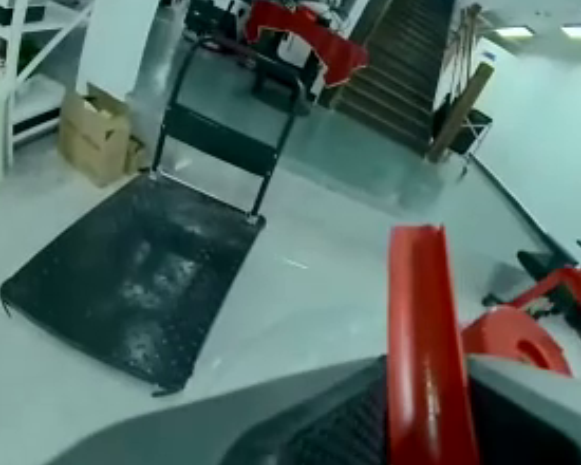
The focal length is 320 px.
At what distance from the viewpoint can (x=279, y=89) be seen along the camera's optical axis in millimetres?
3178

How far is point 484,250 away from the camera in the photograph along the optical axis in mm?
1848

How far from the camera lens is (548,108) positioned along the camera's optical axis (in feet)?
9.84

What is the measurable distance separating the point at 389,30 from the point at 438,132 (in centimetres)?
218.2

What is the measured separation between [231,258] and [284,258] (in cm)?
41.4

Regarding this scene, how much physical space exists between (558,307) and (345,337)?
1169 mm

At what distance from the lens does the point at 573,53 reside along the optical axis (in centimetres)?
265.3

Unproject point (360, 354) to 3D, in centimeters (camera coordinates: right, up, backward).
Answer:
(26.7, -51.8, -130.9)

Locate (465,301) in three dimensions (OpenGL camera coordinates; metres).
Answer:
(1.077, -0.470, -1.808)

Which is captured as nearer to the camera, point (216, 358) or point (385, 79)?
point (216, 358)

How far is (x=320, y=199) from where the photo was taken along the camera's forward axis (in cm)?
183.8

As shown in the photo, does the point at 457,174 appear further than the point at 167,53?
Yes

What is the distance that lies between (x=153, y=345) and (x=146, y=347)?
0.74 inches

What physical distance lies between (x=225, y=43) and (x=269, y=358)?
119.4 cm

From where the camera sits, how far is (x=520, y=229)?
256.0 centimetres

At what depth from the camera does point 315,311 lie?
4.715 ft

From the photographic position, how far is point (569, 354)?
1.60 m

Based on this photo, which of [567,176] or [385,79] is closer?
[567,176]

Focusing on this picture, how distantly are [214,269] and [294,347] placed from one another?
417 millimetres

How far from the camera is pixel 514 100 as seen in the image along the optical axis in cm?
384.9

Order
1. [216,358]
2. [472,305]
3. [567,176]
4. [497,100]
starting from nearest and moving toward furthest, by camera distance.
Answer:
[216,358], [472,305], [567,176], [497,100]

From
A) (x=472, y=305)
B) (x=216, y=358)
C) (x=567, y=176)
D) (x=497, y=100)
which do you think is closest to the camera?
(x=216, y=358)

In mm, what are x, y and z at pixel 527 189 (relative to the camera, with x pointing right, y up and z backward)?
(2804, 505, -3098)
